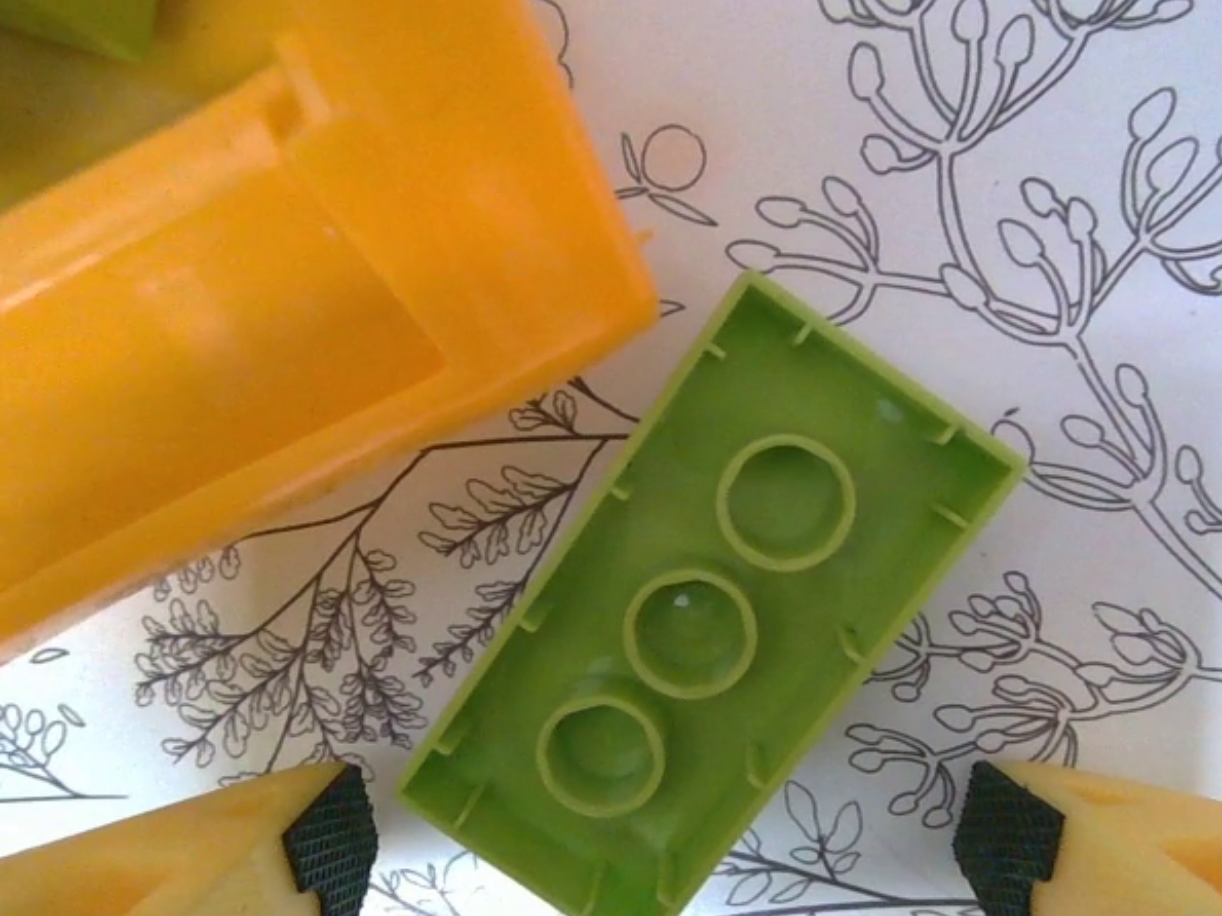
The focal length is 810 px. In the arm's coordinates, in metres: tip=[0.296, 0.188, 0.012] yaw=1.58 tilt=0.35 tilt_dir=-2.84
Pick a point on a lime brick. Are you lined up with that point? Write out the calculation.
Lime brick: at (709, 615)
Going straight down, the gripper lands at: (673, 795)
Error right in the image ~ 0.005 m
Error up in the image ~ 0.025 m
Image right, in the arm's axes = (cos(yaw), sin(yaw)) = (cos(1.58), sin(1.58)) = (-0.009, 1.000)
Image up, in the arm's axes = (-sin(yaw), cos(yaw)) = (-1.000, -0.009)
Move = error right * image right + error up * image up = 0.005 * (-0.009, 1.000) + 0.025 * (-1.000, -0.009) = (-0.025, 0.005) m
New position = tip + move = (0.296, 0.188) + (-0.025, 0.005) = (0.271, 0.193) m
Distance to move = sqrt((-0.025)**2 + 0.005**2) = 0.025 m
Lined up (within 0.02 m)? 0.025 >= 0.02, so no
